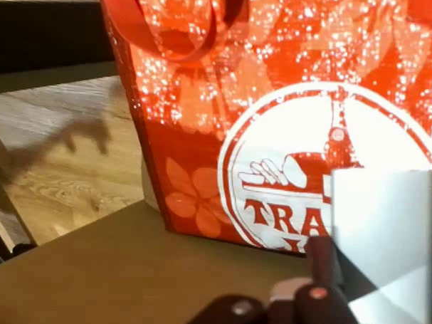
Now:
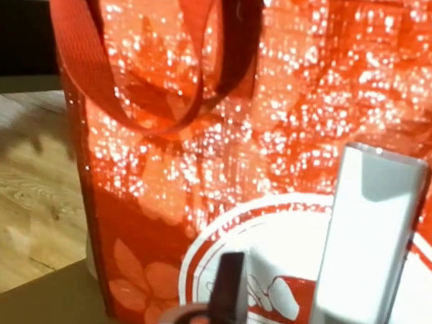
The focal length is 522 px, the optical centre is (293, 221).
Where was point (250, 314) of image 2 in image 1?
[273, 190]
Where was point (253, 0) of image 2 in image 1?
out of view
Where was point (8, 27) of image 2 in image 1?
[42, 28]
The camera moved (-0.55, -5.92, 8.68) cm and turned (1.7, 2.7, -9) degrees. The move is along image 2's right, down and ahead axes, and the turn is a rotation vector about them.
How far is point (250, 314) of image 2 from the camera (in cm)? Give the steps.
Same point in image 1: (273, 190)
Lens distortion: small
Corrected for the turn = (273, 190) rotated by (-1.7, -2.7, 9) degrees = (252, 201)
Parallax in y = 201 - 314 = -113 px
Pixels from centre = 201 - 221 = -20 px
Depth = (focal length · move down - pixels from centre · move ahead) / parallax = (522 · (-5.92) - (-20) · 8.68) / (-113) = (-3090.24 - (-173.6)) / (-113) = -2916.64 / (-113) = 25.8 cm
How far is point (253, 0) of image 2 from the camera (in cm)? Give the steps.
Same point in image 1: out of view, so can't triangulate
Depth ≈ 19.7 cm
